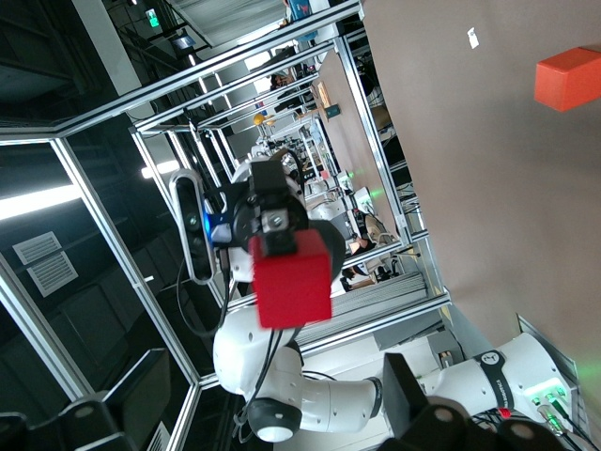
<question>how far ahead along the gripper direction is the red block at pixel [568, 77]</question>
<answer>0.255 m.</answer>
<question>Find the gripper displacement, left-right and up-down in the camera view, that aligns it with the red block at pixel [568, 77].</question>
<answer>Right by 0.306 m / up by 0.196 m.</answer>
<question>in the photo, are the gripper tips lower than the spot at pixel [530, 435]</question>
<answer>No.</answer>
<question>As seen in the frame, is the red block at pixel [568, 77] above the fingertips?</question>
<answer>Yes.</answer>
